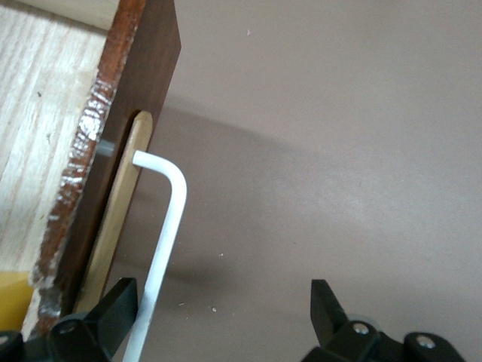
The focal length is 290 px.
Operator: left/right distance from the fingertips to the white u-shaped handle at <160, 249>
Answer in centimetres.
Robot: 3.1 cm to the left
